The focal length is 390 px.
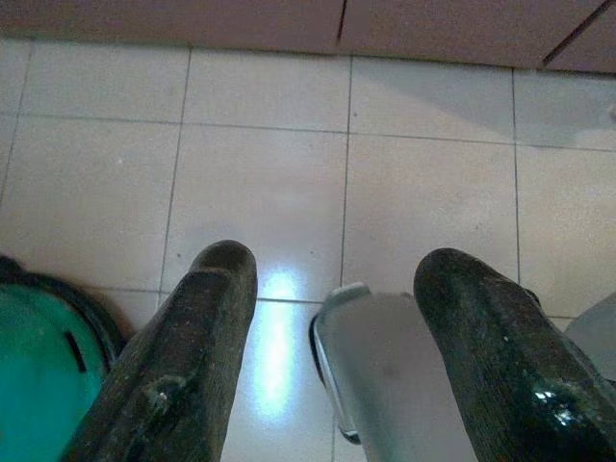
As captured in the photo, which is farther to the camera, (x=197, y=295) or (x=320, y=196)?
(x=320, y=196)

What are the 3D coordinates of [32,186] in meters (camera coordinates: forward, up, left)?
(0.654, 0.074, 0.469)

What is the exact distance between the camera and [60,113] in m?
0.68

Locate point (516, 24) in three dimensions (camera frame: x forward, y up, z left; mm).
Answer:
(561, 299, -301)

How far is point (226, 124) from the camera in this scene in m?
0.69

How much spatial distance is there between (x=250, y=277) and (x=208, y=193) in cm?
59.0

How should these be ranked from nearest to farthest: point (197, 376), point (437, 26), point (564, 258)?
1. point (197, 376)
2. point (437, 26)
3. point (564, 258)

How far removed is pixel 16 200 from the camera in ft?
2.13

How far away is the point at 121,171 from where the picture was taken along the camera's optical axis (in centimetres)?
66.9

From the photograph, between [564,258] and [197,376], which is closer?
[197,376]

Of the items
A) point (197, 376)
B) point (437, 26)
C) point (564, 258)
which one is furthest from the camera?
point (564, 258)

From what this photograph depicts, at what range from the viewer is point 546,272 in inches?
25.39

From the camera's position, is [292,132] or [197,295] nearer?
[197,295]

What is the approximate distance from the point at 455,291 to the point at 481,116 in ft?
2.31

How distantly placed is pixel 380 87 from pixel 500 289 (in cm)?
68.9

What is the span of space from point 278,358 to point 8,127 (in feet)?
2.00

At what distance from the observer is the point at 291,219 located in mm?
659

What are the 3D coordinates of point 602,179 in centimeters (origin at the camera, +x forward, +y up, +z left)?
(67.2, 8.8, -51.0)

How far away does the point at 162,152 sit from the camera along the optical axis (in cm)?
67.4

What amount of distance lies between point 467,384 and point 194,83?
0.73 meters

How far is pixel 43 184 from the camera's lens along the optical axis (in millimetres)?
655

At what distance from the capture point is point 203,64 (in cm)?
68.9

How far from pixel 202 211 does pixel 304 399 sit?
1.132 ft
